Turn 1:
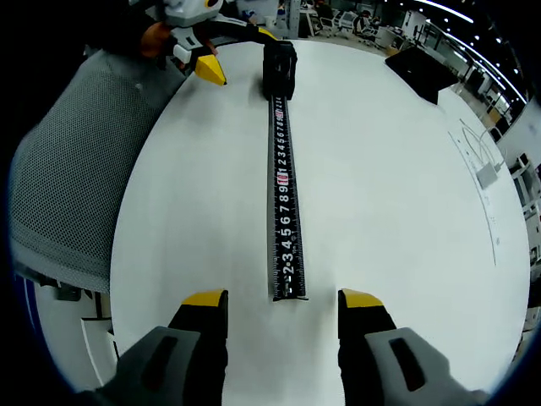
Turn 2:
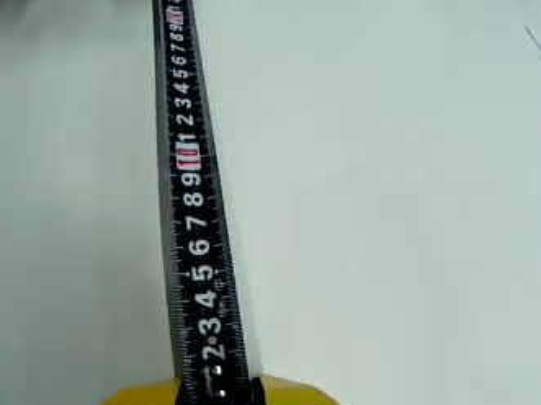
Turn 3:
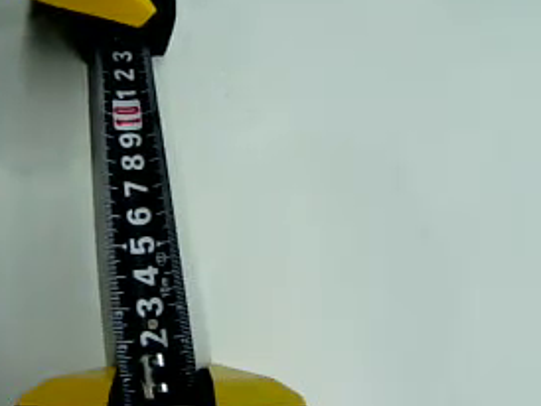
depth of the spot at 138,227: 13 cm
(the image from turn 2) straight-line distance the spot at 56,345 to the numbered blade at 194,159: 10 cm
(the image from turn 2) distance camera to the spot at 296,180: 16 cm
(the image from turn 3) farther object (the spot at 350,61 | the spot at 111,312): the spot at 350,61
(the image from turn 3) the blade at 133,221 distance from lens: 13 cm
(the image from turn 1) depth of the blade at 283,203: 15 cm
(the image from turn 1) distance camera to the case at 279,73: 19 cm
